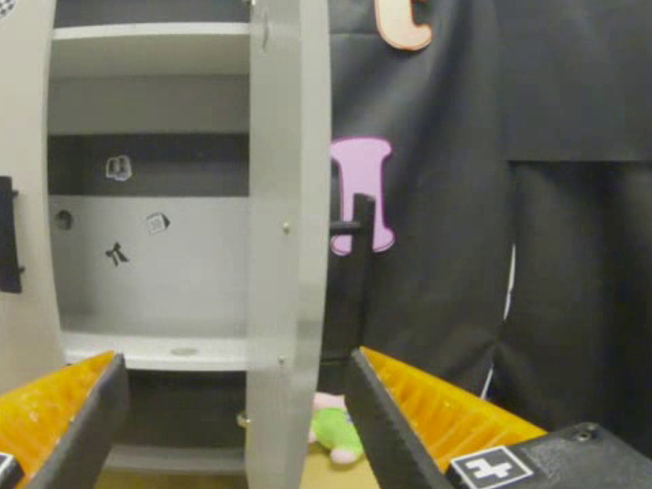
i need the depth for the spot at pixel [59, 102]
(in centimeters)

Approximately 55.5 cm.

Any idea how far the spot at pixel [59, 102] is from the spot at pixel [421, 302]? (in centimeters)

Approximately 73.7 cm.

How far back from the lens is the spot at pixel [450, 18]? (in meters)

Approximately 0.659 m.

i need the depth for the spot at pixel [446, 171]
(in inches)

Approximately 29.5 in.

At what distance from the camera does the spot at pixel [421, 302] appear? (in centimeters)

Approximately 78.1 cm.

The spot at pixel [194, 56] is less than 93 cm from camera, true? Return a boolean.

True

